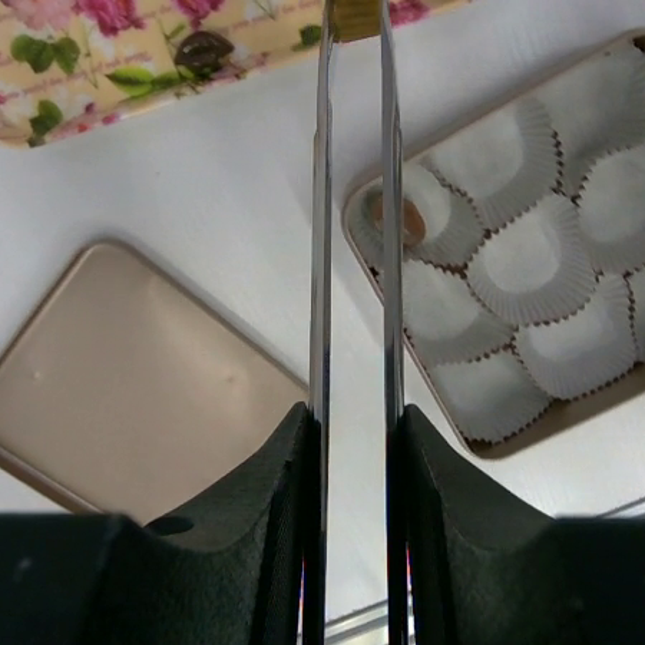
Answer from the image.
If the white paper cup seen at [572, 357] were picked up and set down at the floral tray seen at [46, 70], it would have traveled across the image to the left.
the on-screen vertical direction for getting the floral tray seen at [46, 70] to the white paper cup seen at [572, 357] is down
